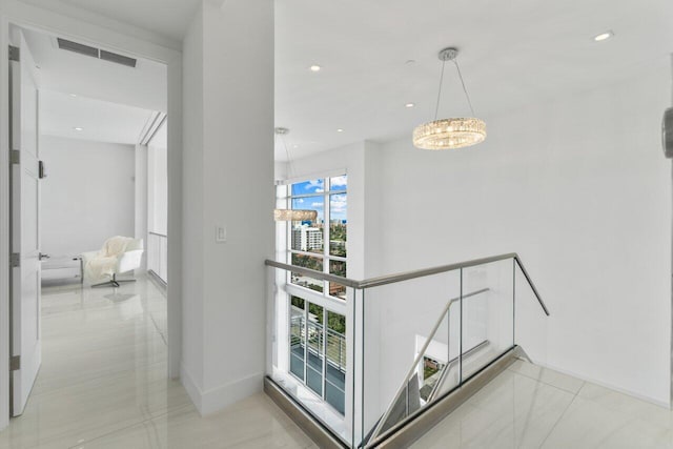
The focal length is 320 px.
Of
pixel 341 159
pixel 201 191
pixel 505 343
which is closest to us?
pixel 201 191

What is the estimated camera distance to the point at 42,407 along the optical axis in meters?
2.22

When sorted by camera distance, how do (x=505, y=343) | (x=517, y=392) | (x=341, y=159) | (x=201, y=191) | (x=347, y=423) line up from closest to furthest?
(x=347, y=423) < (x=201, y=191) < (x=517, y=392) < (x=505, y=343) < (x=341, y=159)

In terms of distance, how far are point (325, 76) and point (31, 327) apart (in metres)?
3.55

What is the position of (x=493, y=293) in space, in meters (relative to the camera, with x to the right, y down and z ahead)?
(1.72, 0.76, 3.48)

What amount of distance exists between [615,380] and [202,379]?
461cm

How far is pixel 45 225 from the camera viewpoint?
259 inches

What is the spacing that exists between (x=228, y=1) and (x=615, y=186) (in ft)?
14.9

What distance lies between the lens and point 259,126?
2344 mm

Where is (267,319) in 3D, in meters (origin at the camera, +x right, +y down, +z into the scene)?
(-0.52, 0.72, 2.40)

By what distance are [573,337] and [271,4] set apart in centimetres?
504

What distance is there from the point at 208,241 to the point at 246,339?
0.77 metres

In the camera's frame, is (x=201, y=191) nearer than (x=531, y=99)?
Yes

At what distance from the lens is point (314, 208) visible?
334 inches

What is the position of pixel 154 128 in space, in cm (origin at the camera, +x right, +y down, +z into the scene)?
(-350, -183, 608)

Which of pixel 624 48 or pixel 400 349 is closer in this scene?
pixel 400 349

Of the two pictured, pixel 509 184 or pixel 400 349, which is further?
pixel 509 184

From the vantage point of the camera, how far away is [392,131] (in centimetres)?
596

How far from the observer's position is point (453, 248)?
217 inches

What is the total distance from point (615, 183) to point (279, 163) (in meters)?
7.47

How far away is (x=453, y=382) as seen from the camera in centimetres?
255

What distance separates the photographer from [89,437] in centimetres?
193

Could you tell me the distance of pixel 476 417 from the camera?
7.39 feet
